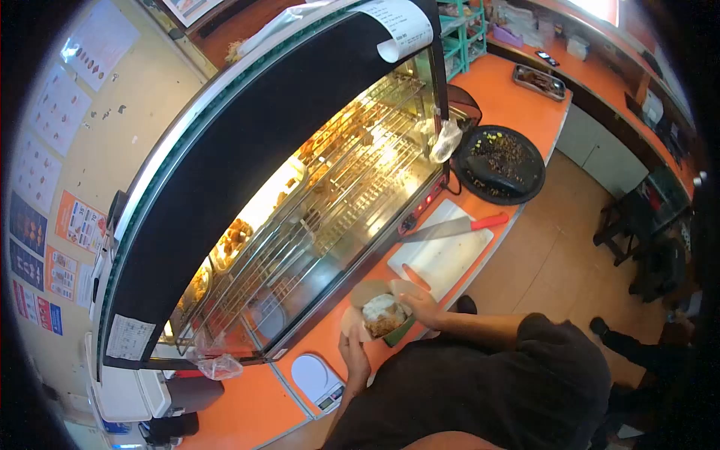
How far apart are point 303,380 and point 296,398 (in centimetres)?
11.1

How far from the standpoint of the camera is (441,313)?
1.380 feet

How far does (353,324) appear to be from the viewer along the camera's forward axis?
490mm

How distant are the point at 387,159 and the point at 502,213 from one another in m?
0.413

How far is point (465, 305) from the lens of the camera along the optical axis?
1.258 metres

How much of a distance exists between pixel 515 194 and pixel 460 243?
0.256 meters

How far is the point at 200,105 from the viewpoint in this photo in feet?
0.568

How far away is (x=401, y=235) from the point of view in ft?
2.301

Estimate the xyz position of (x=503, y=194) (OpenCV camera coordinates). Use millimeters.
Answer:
(475, -116, 633)

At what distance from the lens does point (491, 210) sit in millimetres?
648

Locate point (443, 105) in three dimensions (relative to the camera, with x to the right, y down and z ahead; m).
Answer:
(0.189, -0.275, 0.428)

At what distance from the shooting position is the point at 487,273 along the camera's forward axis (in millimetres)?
1235

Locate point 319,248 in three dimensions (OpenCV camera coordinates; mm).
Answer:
(-111, 54, 671)

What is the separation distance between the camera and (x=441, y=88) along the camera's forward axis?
0.398 m

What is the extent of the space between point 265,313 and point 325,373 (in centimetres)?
27.4

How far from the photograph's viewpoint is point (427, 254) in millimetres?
691

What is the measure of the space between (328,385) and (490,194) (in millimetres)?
810
